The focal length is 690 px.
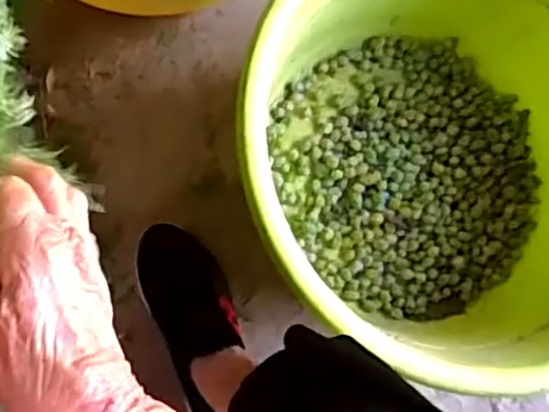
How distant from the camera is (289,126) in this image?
0.80 m

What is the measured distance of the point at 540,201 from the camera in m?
0.86

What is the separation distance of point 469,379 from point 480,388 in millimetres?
11

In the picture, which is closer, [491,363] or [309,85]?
[491,363]

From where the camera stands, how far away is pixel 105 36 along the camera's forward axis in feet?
2.53

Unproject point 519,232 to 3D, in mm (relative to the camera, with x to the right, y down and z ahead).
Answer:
(270, 32, 853)

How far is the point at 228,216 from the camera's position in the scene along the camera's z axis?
779 millimetres

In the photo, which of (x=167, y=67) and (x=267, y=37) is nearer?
(x=267, y=37)

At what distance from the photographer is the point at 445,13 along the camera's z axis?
0.84 meters

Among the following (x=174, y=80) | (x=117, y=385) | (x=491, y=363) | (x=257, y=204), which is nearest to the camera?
(x=117, y=385)

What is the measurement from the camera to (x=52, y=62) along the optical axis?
0.75 meters

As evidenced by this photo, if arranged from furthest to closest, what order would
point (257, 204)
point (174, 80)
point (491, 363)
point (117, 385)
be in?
1. point (174, 80)
2. point (491, 363)
3. point (257, 204)
4. point (117, 385)

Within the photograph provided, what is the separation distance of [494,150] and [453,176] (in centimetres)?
6.2

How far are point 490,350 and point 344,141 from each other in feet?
0.89

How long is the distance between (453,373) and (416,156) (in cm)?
28.2

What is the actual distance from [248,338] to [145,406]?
1.566 feet

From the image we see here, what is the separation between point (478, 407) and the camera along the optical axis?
855 millimetres

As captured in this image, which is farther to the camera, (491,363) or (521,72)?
(521,72)

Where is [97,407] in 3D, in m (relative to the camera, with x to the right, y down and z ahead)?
(-0.068, 0.077, 0.252)

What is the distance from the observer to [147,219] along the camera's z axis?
0.76 m

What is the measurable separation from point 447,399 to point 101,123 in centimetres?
51.7

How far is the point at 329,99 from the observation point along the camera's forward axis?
826 mm

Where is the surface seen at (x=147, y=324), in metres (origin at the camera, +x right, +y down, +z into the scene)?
(-0.140, 0.130, 0.736)
